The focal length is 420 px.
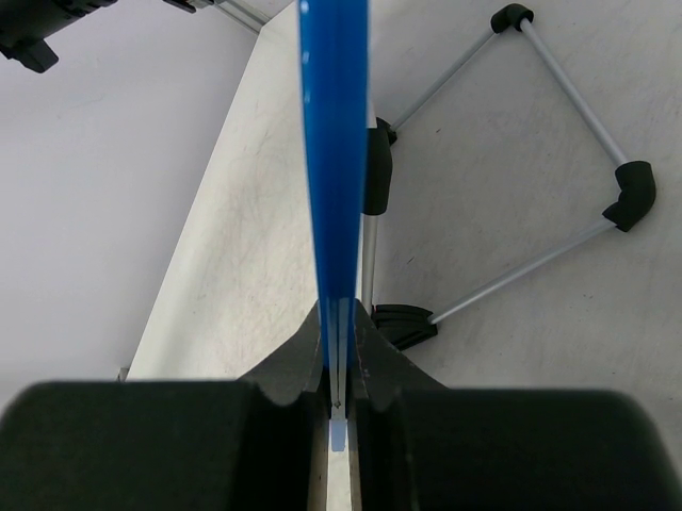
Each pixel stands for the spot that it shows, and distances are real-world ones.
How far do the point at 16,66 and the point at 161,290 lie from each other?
41.1 centimetres

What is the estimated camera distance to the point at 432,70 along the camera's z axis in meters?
0.282

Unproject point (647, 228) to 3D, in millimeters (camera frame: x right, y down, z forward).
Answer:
(110, -12, 148)

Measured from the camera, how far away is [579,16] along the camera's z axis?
199mm

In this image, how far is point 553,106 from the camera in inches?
7.66

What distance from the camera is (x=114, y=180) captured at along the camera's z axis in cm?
72.8

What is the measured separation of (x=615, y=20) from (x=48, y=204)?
792 mm

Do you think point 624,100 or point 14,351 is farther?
point 14,351

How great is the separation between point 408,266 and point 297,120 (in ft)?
0.933

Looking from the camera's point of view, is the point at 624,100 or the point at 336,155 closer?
the point at 336,155

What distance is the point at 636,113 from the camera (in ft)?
0.536

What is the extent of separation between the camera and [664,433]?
0.417ft

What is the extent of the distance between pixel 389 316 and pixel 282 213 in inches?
9.08

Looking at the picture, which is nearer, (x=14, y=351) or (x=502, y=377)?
(x=502, y=377)

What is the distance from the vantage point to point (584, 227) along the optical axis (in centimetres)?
16.5

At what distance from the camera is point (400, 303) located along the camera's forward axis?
0.774 feet

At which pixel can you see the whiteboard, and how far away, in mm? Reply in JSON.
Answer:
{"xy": [512, 192], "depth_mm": 199}

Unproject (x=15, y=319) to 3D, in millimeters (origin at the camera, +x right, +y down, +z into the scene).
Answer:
(-553, 100, 696)
